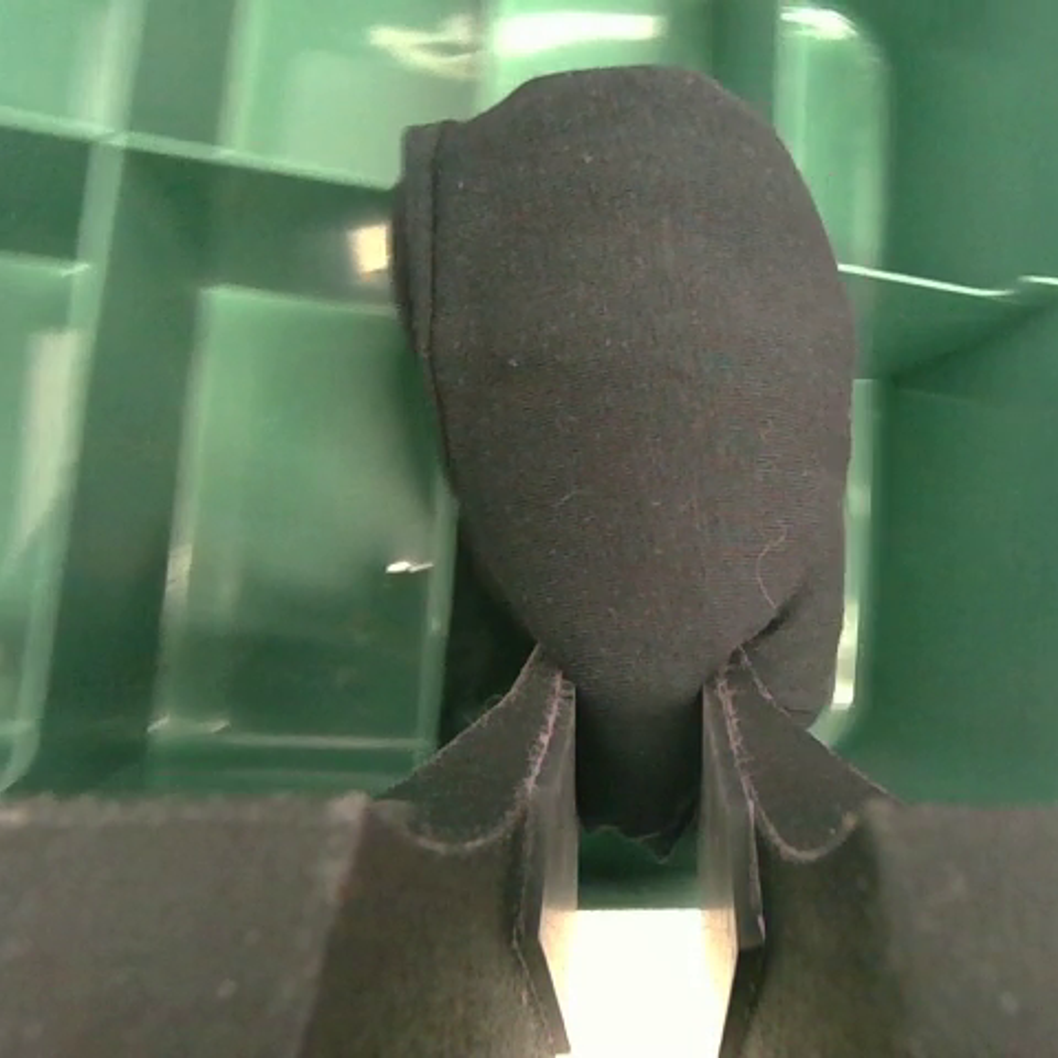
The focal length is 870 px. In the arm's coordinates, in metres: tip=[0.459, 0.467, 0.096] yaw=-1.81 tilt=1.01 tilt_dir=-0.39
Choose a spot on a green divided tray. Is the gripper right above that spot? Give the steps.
Green divided tray: at (199, 505)
Going straight down, the gripper lands at: (645, 649)
Error right in the picture ≈ -0.089 m
Error up in the picture ≈ 0.033 m
Picture right, in the arm's axes = (cos(yaw), sin(yaw)) = (cos(-1.81), sin(-1.81)) = (-0.237, -0.972)
Picture up, in the arm's axes = (-sin(yaw), cos(yaw)) = (0.972, -0.237)
Move = error right · picture right + error up · picture up = -0.089 · (-0.237, -0.972) + 0.033 · (0.972, -0.237) = (0.053, 0.079) m
Target = tip + move = (0.459, 0.467) + (0.053, 0.079) = (0.512, 0.546) m
Length of the move = √(0.053² + 0.079²) = 0.095 m
Lined up (within 0.02 m)? 0.095 ≥ 0.02, so no
